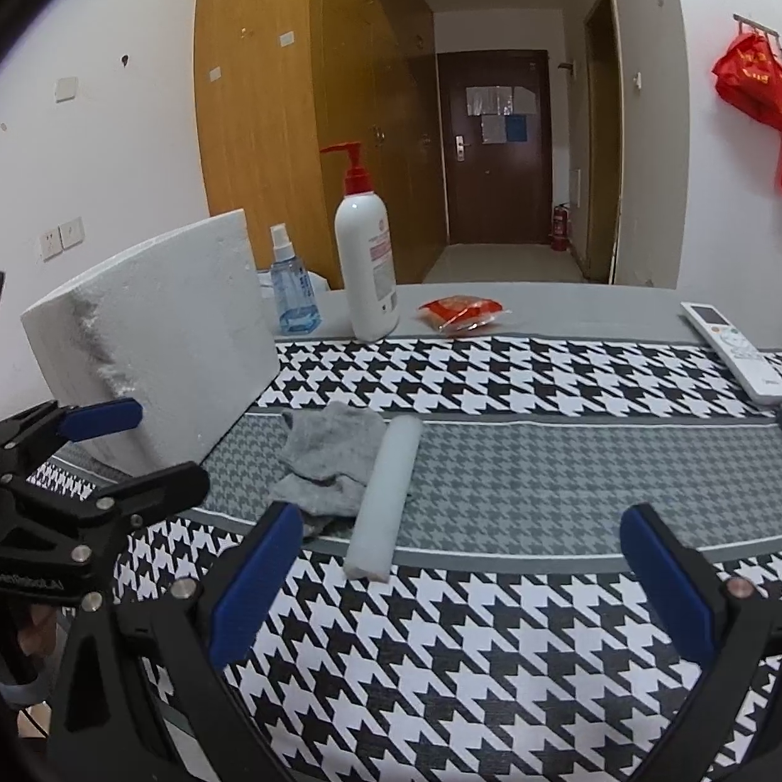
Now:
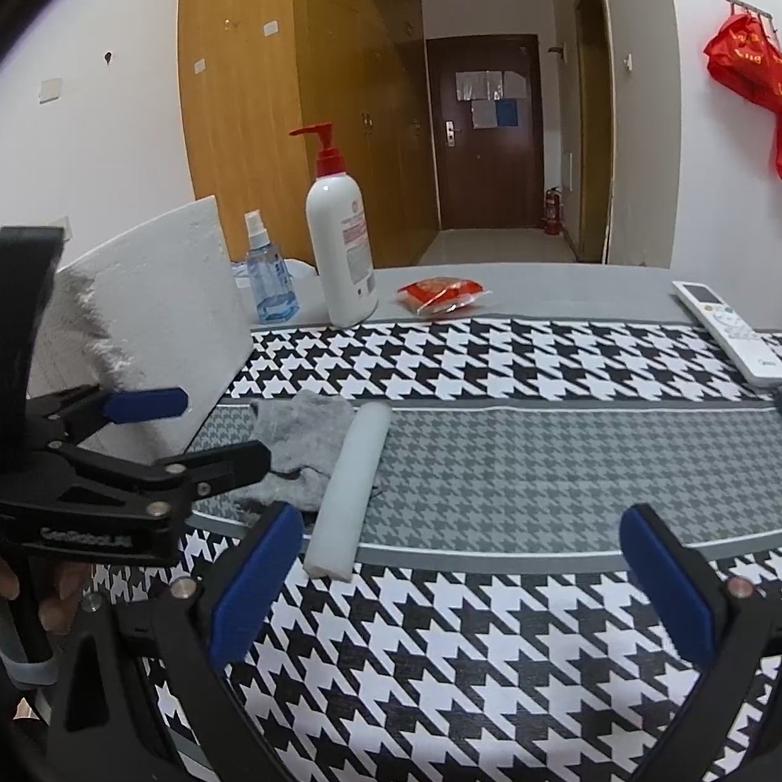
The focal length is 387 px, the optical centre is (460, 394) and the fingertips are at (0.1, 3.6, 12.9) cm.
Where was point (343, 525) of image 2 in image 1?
[380, 530]
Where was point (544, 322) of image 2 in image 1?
[560, 341]
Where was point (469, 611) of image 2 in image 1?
[501, 608]
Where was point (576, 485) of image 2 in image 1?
[595, 494]
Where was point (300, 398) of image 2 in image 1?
[331, 410]
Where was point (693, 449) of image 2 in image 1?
[701, 462]
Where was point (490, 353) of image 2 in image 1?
[511, 370]
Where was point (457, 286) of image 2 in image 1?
[478, 305]
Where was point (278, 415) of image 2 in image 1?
[312, 426]
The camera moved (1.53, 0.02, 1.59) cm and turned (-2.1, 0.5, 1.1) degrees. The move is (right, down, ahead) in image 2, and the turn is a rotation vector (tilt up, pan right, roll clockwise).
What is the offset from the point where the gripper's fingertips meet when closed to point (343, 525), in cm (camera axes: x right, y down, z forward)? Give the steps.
Same point in image 1: (380, 530)
Lens distortion: too large to triangulate
Depth by eye ≈ 16.8 cm
Right of the camera ≈ -5.5 cm
Down from the camera ≈ 6.2 cm
From the fingertips = (right, down, depth) - fingertips = (-5.5, 6.2, 16.8) - (0.1, 3.6, 12.9) = (-5.6, 2.6, 3.9) cm
Between the fingers? no
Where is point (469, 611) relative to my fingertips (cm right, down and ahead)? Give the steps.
Same point in image 1: (501, 608)
Lens distortion: too large to triangulate
Depth by eye ≈ 14.4 cm
Right of the camera ≈ 0.4 cm
Down from the camera ≈ 9.1 cm
From the fingertips = (right, down, depth) - fingertips = (0.4, 9.1, 14.4) - (0.1, 3.6, 12.9) = (0.3, 5.5, 1.5) cm
Between the fingers? no
